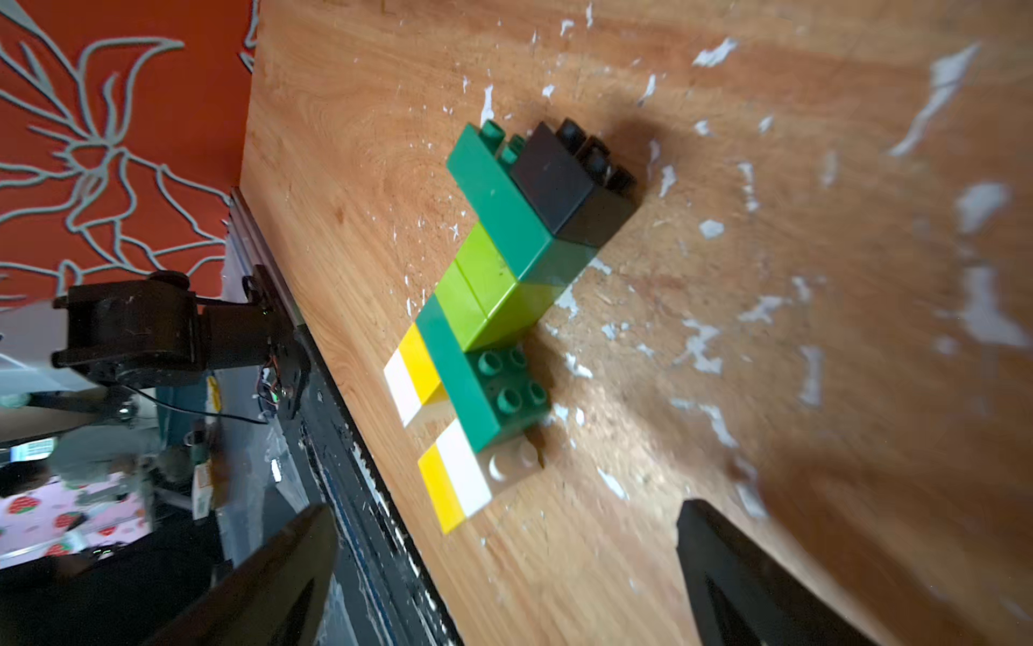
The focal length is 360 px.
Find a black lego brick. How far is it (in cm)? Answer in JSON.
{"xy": [575, 189], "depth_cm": 11.2}
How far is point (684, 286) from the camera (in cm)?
11.8
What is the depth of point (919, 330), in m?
0.084
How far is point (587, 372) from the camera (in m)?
0.142
